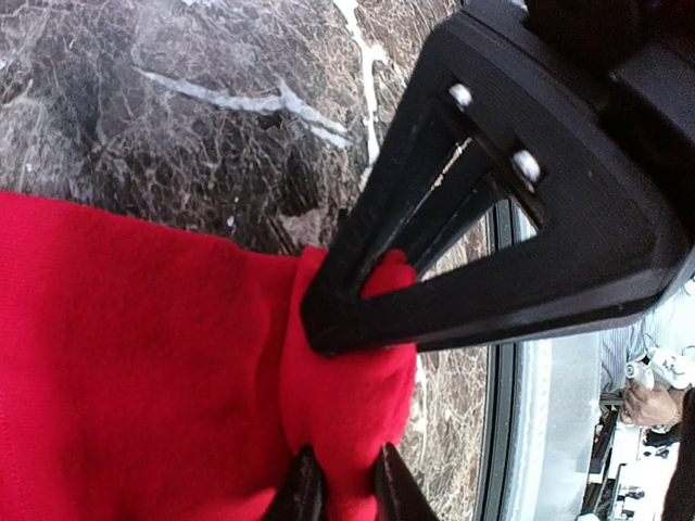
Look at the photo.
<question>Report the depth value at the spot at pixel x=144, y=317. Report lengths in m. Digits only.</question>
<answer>0.069</answer>
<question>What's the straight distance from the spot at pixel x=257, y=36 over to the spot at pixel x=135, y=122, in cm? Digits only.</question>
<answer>5.1</answer>
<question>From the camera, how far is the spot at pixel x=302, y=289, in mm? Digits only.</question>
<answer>93</answer>
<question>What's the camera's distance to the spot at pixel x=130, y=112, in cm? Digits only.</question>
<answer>7.3</answer>
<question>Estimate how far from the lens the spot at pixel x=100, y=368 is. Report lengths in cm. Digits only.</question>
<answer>6.1</answer>
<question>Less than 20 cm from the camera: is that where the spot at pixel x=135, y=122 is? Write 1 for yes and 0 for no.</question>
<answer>1</answer>
